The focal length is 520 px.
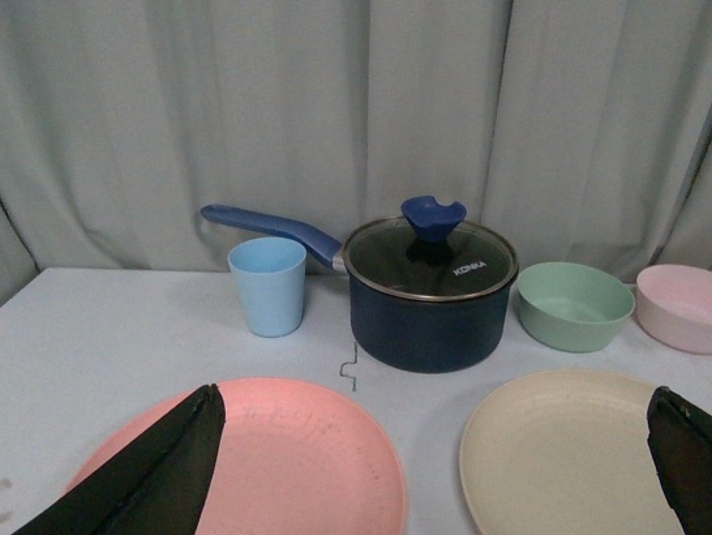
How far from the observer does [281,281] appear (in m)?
0.506

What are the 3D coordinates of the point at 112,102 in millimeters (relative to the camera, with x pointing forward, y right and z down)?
(523, -238, -162)

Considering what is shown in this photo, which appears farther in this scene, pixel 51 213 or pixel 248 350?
pixel 51 213

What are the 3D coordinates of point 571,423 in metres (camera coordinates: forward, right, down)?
(0.425, 0.181, 0.131)

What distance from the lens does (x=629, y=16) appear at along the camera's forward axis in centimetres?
47.1

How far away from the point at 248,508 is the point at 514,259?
324 millimetres

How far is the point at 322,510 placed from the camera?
1.200 ft

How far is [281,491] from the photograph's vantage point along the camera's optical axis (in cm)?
38.1

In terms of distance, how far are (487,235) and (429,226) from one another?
9.1 cm

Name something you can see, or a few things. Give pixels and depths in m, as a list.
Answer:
- cream plate (566, 475): 0.380 m
- pink plate (295, 488): 0.383 m

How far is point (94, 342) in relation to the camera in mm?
545

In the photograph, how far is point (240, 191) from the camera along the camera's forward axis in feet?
1.898

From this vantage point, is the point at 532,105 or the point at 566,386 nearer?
the point at 566,386

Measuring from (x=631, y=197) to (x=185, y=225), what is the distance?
508mm

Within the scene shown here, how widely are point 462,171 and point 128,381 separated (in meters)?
0.394

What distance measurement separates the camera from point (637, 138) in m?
0.536

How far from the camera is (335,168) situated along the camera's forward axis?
56.1cm
